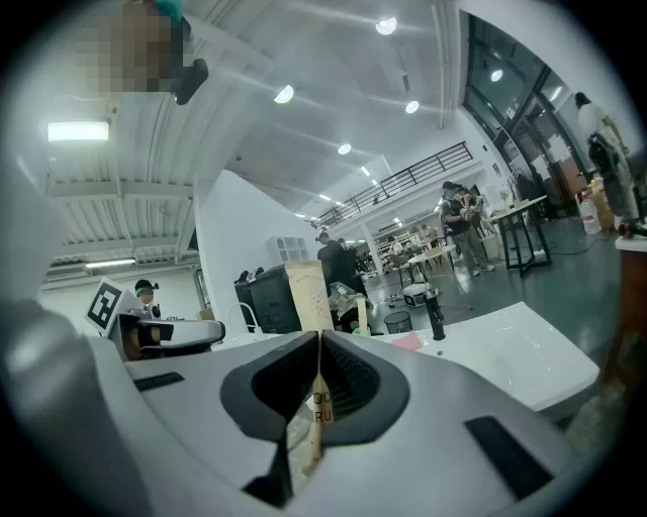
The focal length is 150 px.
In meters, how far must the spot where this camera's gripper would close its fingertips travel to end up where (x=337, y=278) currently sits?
1.688

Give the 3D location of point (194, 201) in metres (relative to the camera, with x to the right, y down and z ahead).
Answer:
(-1.699, -0.749, 1.621)

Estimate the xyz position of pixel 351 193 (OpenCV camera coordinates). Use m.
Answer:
(1.366, -3.043, 6.851)

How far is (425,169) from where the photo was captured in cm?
480.3

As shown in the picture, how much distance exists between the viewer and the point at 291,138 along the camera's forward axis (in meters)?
4.534

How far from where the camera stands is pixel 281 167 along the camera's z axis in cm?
562.1

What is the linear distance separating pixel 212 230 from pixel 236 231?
105.7 cm

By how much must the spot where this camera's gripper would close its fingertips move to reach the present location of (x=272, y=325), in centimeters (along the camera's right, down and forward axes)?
(-51.9, 66.6, 138.8)

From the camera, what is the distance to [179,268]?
333.5 centimetres

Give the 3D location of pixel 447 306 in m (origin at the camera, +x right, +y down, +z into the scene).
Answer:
(1.471, 0.577, 1.464)

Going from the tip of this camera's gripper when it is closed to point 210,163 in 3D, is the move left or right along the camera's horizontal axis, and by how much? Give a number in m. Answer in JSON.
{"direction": "left", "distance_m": 1.326}

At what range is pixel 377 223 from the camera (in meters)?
6.315

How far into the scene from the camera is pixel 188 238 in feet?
8.989

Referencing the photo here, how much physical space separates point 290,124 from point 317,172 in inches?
96.27

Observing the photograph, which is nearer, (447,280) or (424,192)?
(447,280)

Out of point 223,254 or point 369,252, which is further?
point 369,252

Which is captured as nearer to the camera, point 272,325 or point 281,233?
point 272,325

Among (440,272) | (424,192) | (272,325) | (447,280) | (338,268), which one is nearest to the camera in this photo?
(272,325)

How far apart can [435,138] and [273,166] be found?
655.0 cm

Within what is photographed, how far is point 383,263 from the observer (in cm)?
608.5

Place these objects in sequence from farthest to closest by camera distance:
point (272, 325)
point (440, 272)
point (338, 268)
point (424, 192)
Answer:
point (424, 192) > point (440, 272) > point (338, 268) > point (272, 325)

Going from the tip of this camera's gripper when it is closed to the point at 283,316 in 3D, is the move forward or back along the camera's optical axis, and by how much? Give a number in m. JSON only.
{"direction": "forward", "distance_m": 1.330}

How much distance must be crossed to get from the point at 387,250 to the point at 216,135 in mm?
6273

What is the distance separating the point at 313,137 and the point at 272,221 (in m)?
3.699

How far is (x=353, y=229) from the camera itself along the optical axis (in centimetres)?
670.3

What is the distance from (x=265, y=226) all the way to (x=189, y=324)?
3.474 m

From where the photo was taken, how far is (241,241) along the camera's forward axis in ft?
8.648
